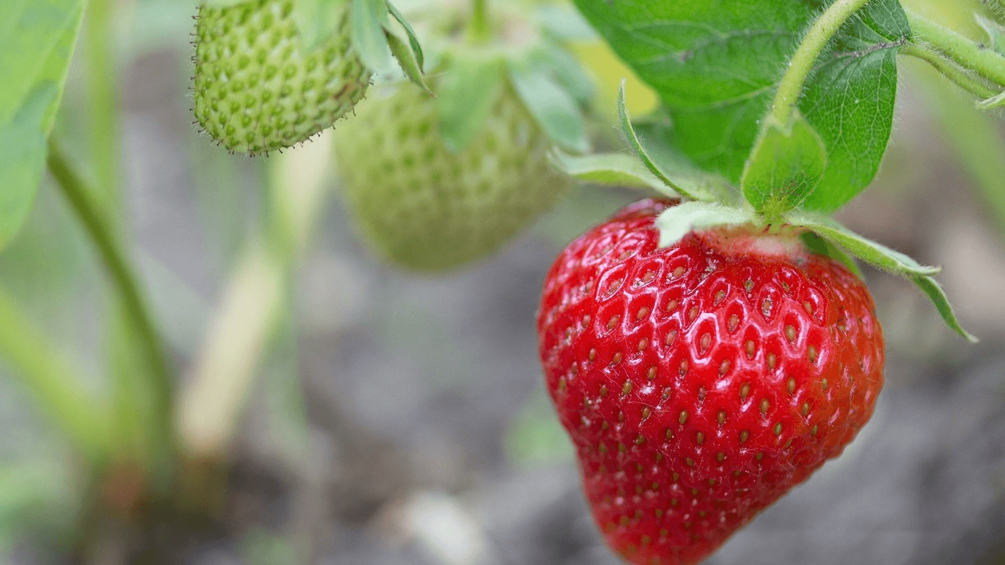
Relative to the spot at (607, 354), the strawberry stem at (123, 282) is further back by 4.6 centimeters.
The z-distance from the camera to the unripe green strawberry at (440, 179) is 17.4 centimeters.
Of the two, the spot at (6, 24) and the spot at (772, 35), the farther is the spot at (772, 35).
